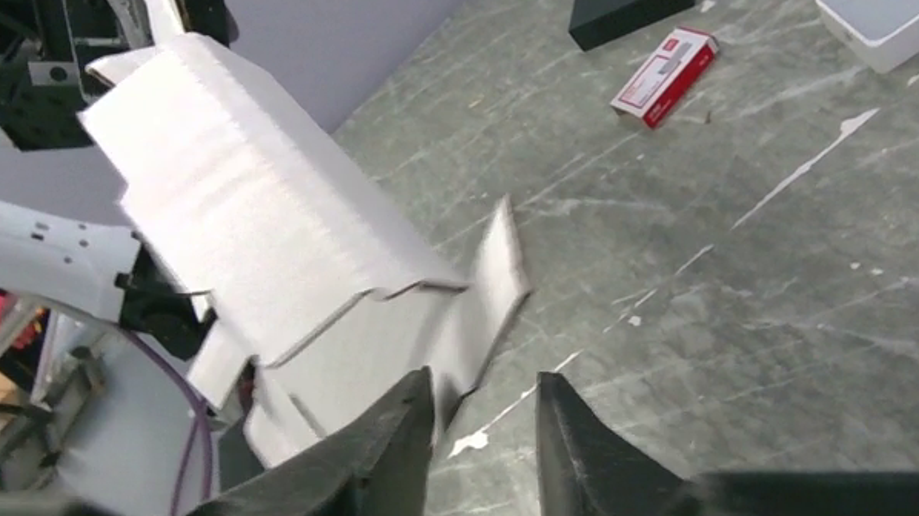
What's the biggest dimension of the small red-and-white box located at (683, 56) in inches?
2.9in
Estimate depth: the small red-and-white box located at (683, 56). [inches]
18.1in
